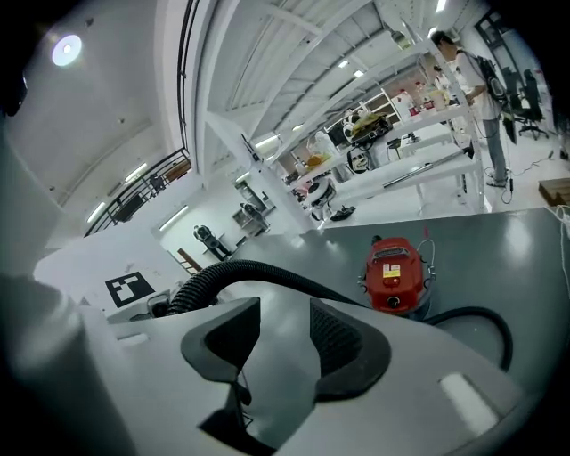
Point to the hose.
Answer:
[482,313]

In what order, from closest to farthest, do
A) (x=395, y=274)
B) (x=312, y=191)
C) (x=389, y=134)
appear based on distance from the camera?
(x=395, y=274) < (x=389, y=134) < (x=312, y=191)

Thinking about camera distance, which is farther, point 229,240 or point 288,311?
point 229,240

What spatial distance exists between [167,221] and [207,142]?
112.50 inches

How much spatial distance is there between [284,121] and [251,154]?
2.261 feet

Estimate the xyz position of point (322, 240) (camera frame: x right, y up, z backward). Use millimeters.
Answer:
(476, -104, -1661)

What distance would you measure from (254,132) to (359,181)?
4.478 feet

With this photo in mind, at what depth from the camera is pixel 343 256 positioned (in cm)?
119.9

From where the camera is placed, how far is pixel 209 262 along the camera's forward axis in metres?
4.101

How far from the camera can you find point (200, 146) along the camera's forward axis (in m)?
2.169

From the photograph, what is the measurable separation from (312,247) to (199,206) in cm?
430.1

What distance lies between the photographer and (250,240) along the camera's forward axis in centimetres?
420.8

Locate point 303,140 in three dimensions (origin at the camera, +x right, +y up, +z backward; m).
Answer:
(0.246, 1.242, -1.616)

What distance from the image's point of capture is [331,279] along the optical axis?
1.082 metres

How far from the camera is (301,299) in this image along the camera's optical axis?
3.593ft

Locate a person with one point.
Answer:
(468, 80)

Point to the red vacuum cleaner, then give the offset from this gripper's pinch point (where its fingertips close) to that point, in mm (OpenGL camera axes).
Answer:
(395,275), offset (396, -101, -277)

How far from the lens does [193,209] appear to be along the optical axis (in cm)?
406.4

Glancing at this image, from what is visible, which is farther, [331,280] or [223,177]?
[223,177]

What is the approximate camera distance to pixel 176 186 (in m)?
3.115
